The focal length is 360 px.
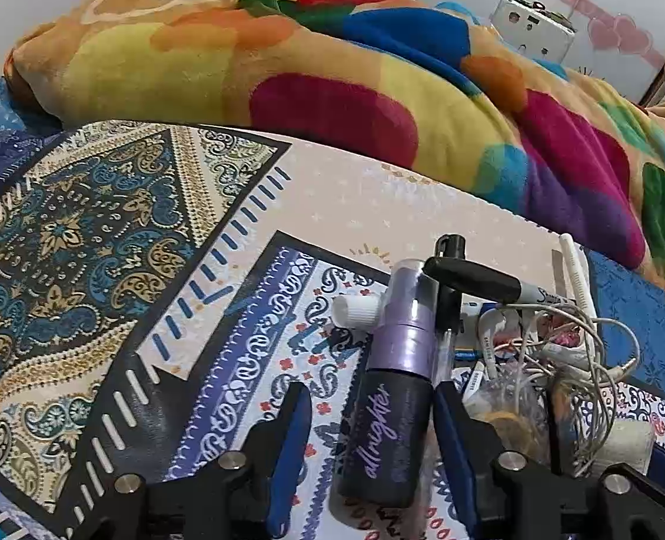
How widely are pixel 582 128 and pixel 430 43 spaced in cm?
17.0

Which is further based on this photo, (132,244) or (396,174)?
(396,174)

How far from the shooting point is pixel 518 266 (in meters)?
0.194

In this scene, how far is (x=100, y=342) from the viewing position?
5.01 inches

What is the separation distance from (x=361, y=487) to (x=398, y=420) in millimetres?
24

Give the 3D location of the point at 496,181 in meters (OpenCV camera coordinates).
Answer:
(0.132, -0.076, 0.269)

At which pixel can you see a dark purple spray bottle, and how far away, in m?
(392, 423), 0.100 m

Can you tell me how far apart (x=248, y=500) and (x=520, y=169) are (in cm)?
29.8

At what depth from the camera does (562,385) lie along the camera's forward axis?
0.119 metres

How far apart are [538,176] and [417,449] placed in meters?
0.264

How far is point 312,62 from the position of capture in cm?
25.2

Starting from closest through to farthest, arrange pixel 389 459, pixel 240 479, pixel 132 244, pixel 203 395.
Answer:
1. pixel 240 479
2. pixel 389 459
3. pixel 203 395
4. pixel 132 244

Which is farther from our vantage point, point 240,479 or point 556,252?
point 556,252

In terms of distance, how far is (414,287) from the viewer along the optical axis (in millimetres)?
133

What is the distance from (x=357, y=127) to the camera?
262 mm

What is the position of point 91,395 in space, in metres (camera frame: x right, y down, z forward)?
(-0.097, 0.046, 0.112)

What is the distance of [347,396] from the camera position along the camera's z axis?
13.2 cm

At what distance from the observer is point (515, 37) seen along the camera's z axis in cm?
117.3
